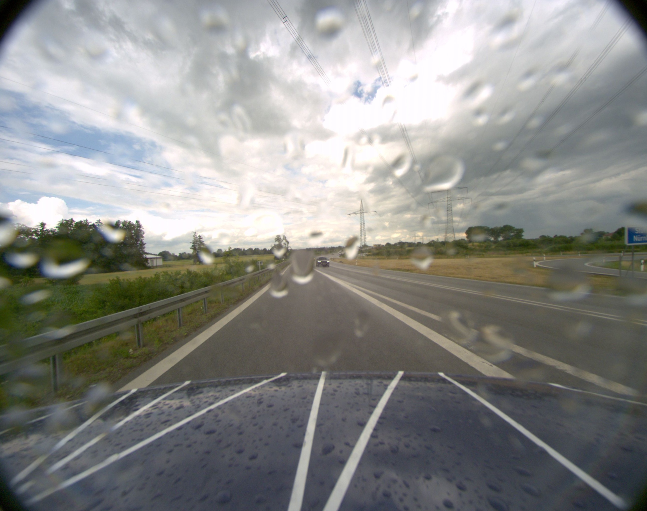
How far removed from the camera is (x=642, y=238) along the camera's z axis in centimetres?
905

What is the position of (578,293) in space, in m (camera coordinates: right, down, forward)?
(10.34, 1.45, 9.26)

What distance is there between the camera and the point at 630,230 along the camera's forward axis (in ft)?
29.4

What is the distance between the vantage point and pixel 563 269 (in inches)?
808

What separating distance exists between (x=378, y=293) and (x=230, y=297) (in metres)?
6.44

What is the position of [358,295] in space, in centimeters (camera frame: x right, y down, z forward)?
(137, 151, 926)

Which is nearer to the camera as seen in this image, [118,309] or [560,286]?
[118,309]

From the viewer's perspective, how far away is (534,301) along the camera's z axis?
25.4ft

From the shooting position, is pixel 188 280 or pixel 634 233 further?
pixel 188 280

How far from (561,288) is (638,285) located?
421 cm

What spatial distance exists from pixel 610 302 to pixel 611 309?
5.46ft

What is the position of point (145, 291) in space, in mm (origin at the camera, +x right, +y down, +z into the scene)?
(-6134, 1131, 7768)

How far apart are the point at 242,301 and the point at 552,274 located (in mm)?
22691

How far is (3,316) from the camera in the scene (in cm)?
649

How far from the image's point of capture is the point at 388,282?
44.9 ft

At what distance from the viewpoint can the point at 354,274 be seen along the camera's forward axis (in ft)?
66.7

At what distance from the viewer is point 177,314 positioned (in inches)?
209

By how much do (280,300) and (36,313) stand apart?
7584 millimetres

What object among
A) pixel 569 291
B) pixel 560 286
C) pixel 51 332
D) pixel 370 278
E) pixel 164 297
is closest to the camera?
pixel 51 332

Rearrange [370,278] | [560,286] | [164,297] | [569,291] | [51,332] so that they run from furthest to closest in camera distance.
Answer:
1. [370,278]
2. [560,286]
3. [569,291]
4. [164,297]
5. [51,332]

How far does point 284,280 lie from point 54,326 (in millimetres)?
10571

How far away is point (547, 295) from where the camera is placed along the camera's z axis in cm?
880

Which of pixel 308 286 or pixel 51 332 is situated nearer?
pixel 51 332
